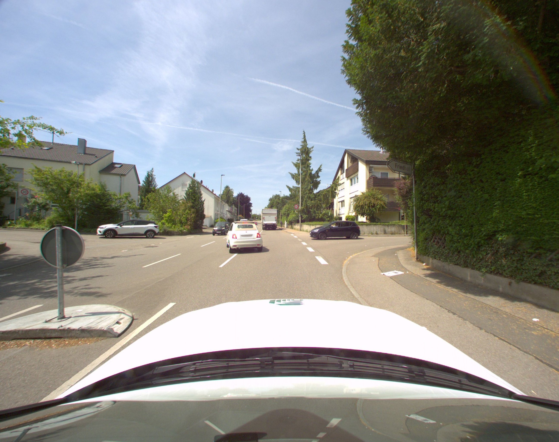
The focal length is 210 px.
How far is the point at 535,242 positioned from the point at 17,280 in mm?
11467

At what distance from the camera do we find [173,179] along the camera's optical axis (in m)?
42.0

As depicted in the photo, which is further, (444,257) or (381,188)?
(381,188)

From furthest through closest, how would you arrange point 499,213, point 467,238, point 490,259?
point 467,238, point 490,259, point 499,213

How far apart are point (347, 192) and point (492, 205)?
92.6ft

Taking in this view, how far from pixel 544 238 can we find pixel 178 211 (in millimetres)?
27573

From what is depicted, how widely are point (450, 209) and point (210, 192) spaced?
4285 cm

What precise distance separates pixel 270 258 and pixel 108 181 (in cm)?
2933

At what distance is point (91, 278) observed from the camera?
5818 millimetres

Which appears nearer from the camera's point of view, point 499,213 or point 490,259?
point 499,213

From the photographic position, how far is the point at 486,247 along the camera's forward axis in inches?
157

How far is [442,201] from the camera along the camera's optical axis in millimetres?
5068

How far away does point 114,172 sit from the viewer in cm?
2718

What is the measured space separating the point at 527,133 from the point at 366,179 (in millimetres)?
23365

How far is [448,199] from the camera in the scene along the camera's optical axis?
190 inches

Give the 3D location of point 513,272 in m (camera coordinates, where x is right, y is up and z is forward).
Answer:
(3.86, -0.87, 3.51)

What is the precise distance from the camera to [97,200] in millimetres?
19323

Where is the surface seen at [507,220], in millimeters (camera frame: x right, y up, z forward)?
(3737, -10, 3490)

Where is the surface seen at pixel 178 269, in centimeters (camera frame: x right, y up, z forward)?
(-339, -158, 675)

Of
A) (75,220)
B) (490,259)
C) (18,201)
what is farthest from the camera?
(18,201)

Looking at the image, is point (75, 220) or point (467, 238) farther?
point (75, 220)

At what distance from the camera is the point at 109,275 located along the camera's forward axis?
20.1 feet

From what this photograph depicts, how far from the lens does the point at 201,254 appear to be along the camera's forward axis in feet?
32.0
